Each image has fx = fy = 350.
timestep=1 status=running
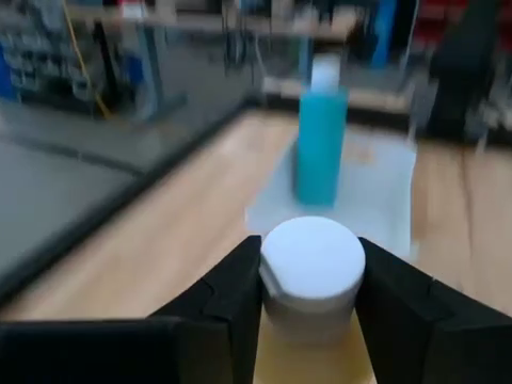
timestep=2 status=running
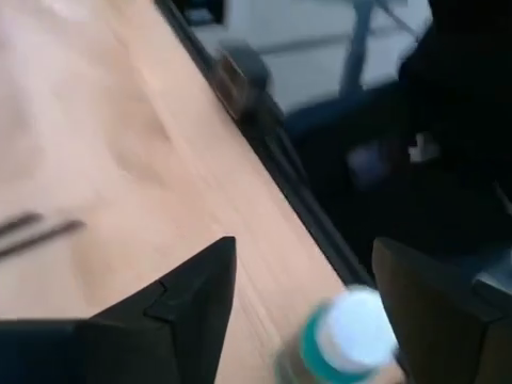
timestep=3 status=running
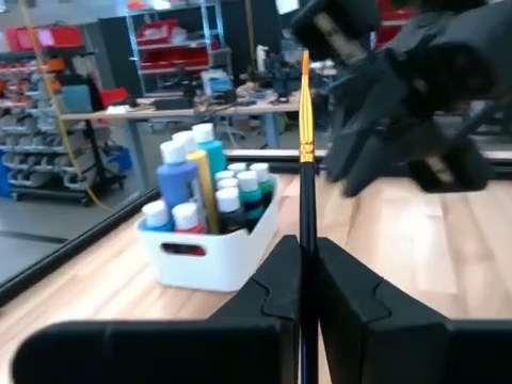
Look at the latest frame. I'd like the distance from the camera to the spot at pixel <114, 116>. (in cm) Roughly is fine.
It's about 239 cm away.
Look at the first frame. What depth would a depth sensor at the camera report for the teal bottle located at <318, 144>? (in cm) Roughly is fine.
Somewhere near 36 cm.
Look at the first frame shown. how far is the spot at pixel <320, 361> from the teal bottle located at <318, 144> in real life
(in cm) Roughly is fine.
Looks like 29 cm.
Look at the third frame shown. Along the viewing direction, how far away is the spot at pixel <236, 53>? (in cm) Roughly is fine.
I'd estimate 438 cm.
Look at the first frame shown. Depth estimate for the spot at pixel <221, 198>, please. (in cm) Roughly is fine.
It's roughly 44 cm from the lens.
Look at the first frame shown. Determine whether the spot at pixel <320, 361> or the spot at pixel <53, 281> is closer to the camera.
The closer one is the spot at pixel <320, 361>.
